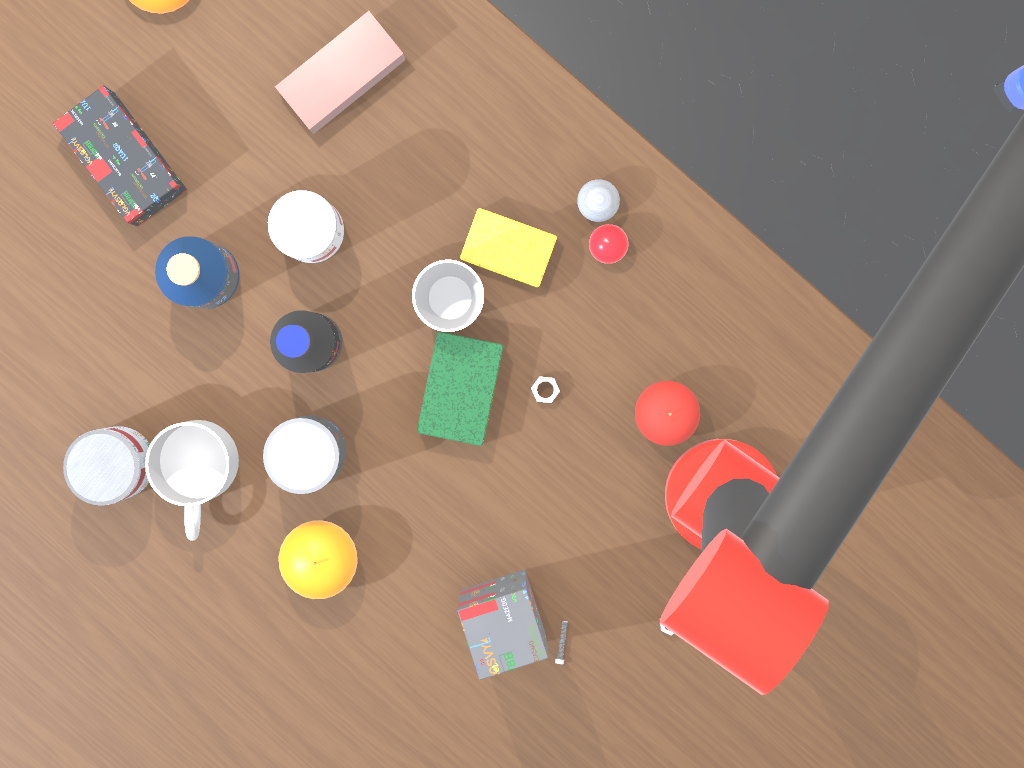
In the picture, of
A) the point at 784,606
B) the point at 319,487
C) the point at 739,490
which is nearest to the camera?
the point at 784,606

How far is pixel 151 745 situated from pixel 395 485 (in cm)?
36.4

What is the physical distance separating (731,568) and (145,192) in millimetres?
839

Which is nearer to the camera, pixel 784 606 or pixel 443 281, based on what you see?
pixel 784 606

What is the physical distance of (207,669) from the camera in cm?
238.5

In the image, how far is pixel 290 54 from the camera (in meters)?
2.38

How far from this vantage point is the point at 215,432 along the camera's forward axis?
2.31m

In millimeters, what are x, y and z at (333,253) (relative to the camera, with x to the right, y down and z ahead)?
(-181, -132, 2365)

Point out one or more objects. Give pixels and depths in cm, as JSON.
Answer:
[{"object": "bolt", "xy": [561, 644], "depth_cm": 237.8}]

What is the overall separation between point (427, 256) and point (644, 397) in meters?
0.27

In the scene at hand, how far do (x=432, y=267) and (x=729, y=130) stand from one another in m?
0.94

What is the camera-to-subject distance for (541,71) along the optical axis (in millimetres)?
2378

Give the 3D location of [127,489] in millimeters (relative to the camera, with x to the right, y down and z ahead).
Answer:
(-374, 103, 2273)

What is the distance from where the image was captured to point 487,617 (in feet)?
7.18

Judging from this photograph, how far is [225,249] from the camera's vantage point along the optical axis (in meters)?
2.36

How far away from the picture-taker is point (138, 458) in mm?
2279

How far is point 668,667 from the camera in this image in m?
2.39

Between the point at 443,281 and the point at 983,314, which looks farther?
the point at 443,281
